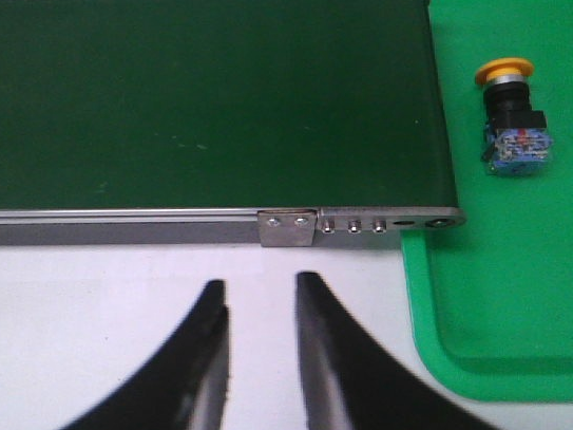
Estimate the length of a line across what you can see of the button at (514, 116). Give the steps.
True span ≈ 7.8 cm
Endpoints: (510, 57), (518, 174)
Apparent span = sqrt((518 - 510)^2 + (174 - 57)^2) = 117 px
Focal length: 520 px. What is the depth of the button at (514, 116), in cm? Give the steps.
Depth = focal length * true span / apparent span = 520 * 7.8 / 117 = 34.7 cm
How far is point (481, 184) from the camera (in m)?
0.36
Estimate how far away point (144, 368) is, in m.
0.08
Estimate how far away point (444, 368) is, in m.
0.29
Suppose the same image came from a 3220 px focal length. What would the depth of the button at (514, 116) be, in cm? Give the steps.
Depth = focal length * true span / apparent span = 3220 * 7.8 / 117 = 214.7 cm
